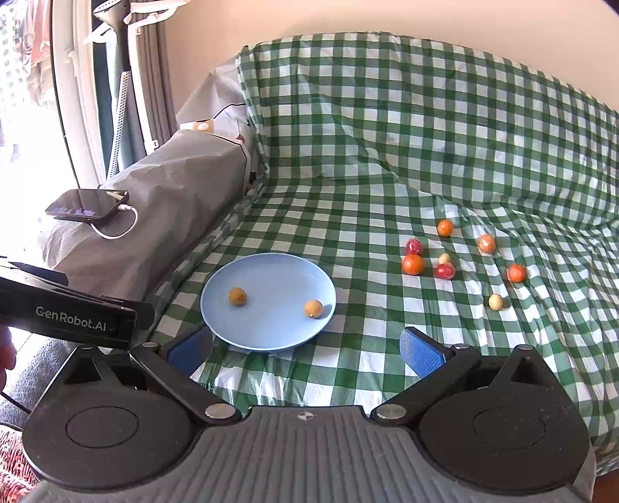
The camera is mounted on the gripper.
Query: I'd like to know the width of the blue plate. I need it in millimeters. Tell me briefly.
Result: Just about 198 mm.
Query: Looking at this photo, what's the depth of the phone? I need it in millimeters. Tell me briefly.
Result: 344 mm from the camera.
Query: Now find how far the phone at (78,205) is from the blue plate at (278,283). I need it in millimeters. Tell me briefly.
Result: Straight line: 360 mm.
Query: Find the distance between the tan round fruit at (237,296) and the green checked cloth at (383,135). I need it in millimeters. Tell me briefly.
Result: 533 mm or so.
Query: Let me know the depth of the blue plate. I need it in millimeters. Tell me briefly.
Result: 461 mm or so.
